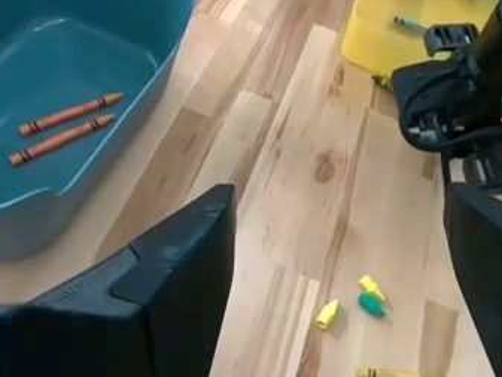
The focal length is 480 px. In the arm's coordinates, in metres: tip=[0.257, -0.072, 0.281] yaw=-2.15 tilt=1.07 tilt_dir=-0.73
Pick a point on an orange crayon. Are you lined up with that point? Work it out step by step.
Orange crayon: pixel (27, 128)
Going straight down, the gripper lands: below the image
Offset right in the image ≈ -0.178 m
Offset up in the image ≈ 0.205 m
Image right, in the arm's axes = (cos(yaw), sin(yaw)) = (cos(-2.15), sin(-2.15)) = (-0.547, -0.837)
Image up, in the arm's axes = (-sin(yaw), cos(yaw)) = (0.837, -0.547)
Move = offset right · image right + offset up · image up = -0.178 · (-0.547, -0.837) + 0.205 · (0.837, -0.547) = (0.269, 0.037) m
New position = tip + move = (0.257, -0.072) + (0.269, 0.037) = (0.526, -0.035) m
Length of the move = √(0.269² + 0.037²) = 0.272 m
Lined up (within 0.02 m)? 0.272 ≥ 0.02, so no
